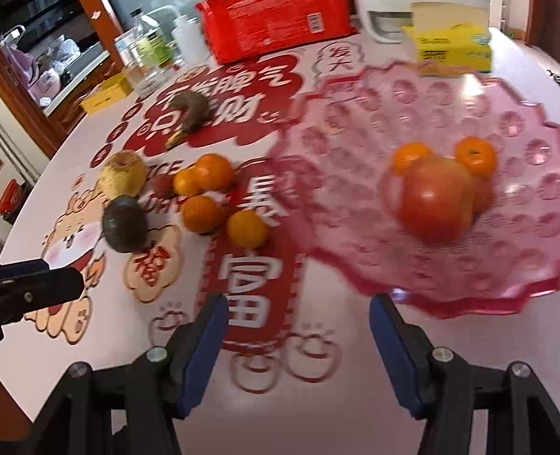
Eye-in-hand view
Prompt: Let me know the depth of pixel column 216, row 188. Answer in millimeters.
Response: roughly 292 mm

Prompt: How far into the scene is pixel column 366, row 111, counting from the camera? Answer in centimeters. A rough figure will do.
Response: roughly 27 cm

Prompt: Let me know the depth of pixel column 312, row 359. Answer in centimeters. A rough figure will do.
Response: roughly 19 cm

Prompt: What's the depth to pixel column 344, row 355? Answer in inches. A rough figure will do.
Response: roughly 7 in

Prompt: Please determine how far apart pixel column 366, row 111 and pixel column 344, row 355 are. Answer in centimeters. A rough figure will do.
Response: roughly 23 cm

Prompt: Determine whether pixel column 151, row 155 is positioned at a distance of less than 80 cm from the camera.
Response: yes

